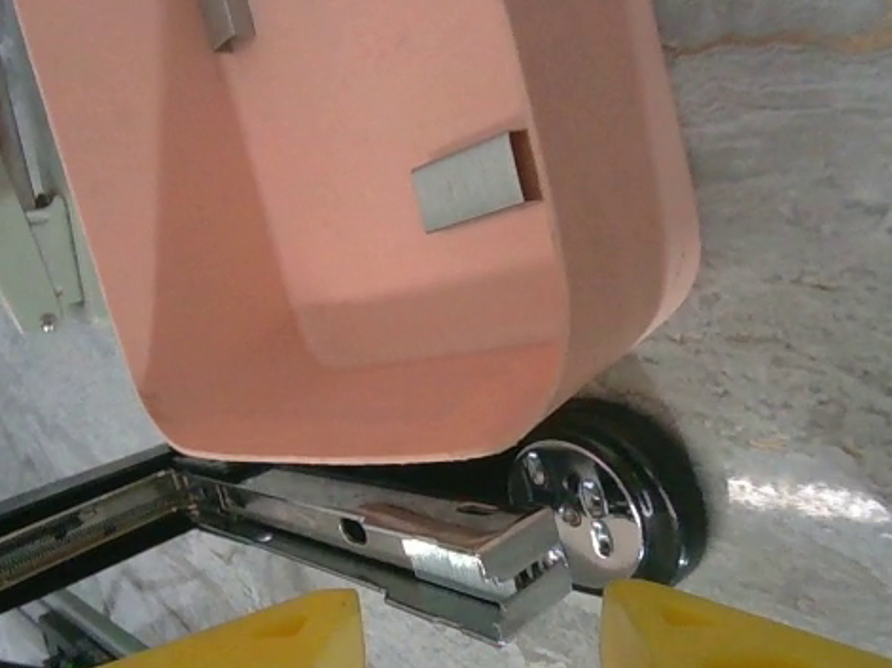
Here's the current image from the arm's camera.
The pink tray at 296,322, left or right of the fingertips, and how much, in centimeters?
left: 4.7cm

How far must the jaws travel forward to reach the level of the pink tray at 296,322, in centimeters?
10.6cm

